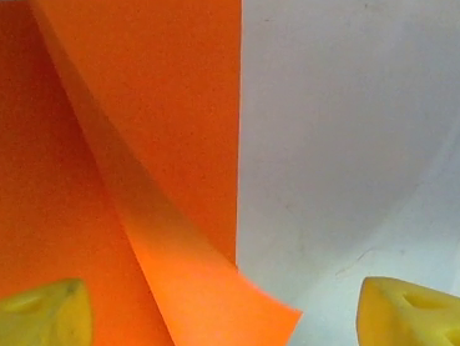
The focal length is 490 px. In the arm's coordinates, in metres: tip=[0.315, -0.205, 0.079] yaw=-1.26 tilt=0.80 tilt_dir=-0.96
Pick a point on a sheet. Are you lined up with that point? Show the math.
Sheet: at (5, 160)
Going straight down, the gripper lands at: (68, 210)
Gap right in the image ≈ -0.016 m
Gap up in the image ≈ 0.018 m
Image right, in the arm's axes = (cos(yaw), sin(yaw)) = (cos(-1.26), sin(-1.26)) = (0.306, -0.952)
Image up, in the arm's axes = (-sin(yaw), cos(yaw)) = (0.952, 0.306)
Move = gap right * image right + gap up * image up = -0.016 * (0.306, -0.952) + 0.018 * (0.952, 0.306) = (0.012, 0.021) m
New position = tip + move = (0.315, -0.205) + (0.012, 0.021) = (0.327, -0.184) m
Distance to move = sqrt(0.012^2 + 0.021^2) = 0.024 m
Lined up (within 0.02 m)? 0.024 >= 0.02, so no
